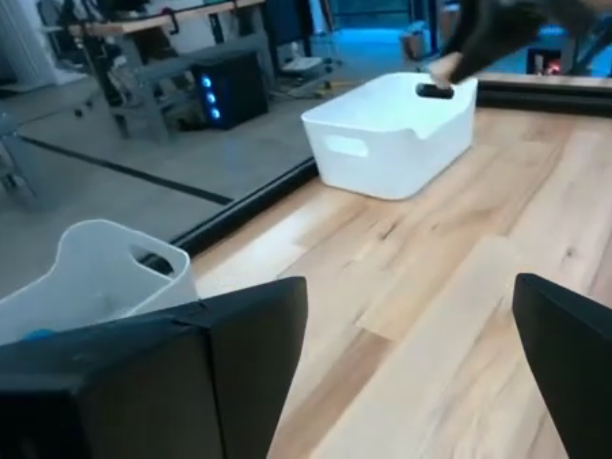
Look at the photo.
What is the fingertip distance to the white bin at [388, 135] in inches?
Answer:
13.0
